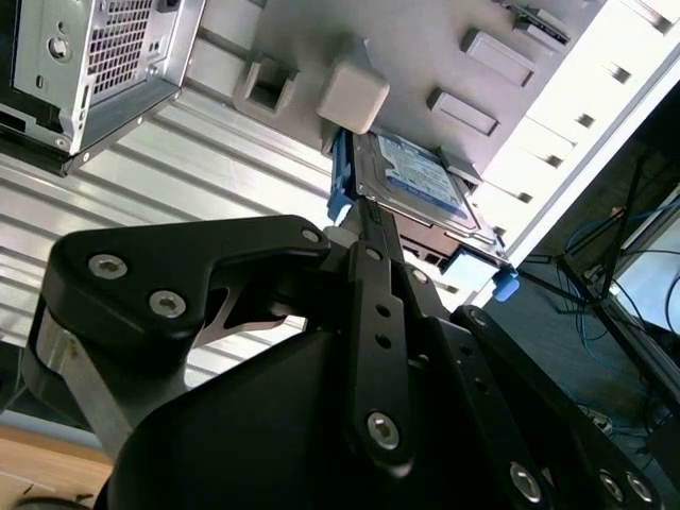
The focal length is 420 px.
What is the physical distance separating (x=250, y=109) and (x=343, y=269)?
26.5 centimetres

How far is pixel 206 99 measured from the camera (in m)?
0.34

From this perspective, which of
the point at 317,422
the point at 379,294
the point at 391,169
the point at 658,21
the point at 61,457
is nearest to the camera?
the point at 317,422

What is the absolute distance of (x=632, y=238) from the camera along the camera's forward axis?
3.632 feet

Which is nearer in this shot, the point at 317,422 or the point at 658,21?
the point at 317,422

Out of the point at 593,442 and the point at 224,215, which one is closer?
the point at 593,442

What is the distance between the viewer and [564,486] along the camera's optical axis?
0.260 ft

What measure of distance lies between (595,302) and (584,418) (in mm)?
1145

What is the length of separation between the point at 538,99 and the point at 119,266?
354 millimetres

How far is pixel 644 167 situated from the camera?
3.946 feet

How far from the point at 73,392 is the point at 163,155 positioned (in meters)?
0.33

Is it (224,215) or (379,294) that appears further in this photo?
(224,215)

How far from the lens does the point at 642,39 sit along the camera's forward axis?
31.5cm

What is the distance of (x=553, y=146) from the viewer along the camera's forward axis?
1.181 feet

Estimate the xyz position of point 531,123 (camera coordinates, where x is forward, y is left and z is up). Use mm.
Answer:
(349, -162, 108)

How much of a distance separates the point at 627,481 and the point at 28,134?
0.24m

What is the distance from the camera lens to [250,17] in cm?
30.9

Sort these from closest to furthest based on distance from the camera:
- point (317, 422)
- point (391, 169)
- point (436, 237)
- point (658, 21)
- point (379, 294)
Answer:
1. point (317, 422)
2. point (379, 294)
3. point (436, 237)
4. point (391, 169)
5. point (658, 21)

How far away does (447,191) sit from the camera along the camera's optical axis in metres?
0.28

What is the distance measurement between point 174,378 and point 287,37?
11.79 inches

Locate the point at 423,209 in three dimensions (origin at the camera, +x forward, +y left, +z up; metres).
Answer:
(0.235, -0.047, 0.024)

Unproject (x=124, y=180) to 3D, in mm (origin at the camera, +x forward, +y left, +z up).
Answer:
(379, 194, 66)

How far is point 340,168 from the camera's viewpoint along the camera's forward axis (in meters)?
0.26
